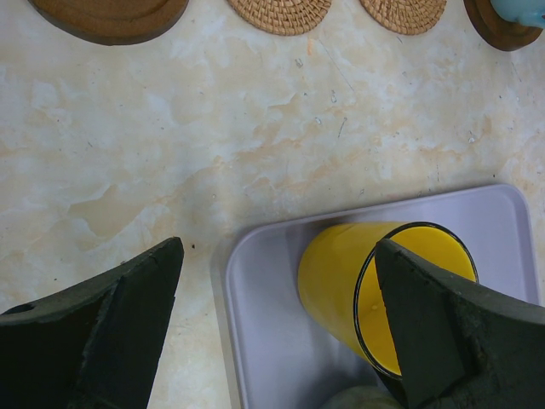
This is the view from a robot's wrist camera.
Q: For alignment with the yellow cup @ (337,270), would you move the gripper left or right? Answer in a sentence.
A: Compared with the jaws, the yellow cup @ (337,270) is off to the right.
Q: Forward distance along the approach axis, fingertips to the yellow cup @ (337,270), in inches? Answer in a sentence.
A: Depth-wise, along the approach, the yellow cup @ (337,270) lies in front of the fingers by 0.6 inches.
